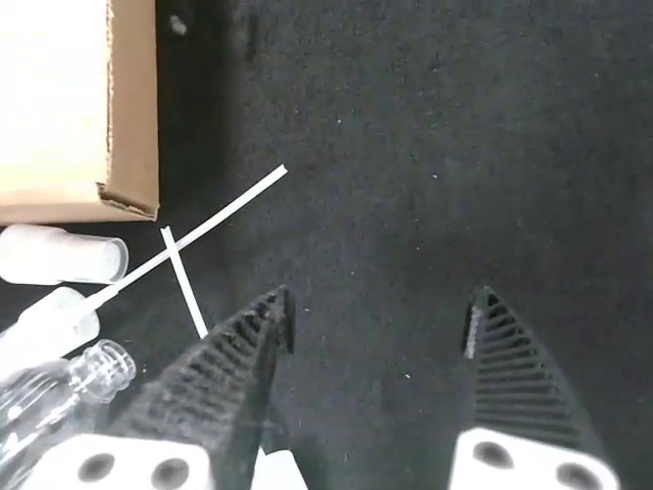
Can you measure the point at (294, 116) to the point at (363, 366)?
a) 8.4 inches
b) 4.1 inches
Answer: b
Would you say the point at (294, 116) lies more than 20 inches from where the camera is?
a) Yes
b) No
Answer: b
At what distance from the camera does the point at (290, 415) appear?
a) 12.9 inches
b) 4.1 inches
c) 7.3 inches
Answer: c
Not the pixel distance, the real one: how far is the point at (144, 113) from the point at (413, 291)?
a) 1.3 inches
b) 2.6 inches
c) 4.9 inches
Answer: c
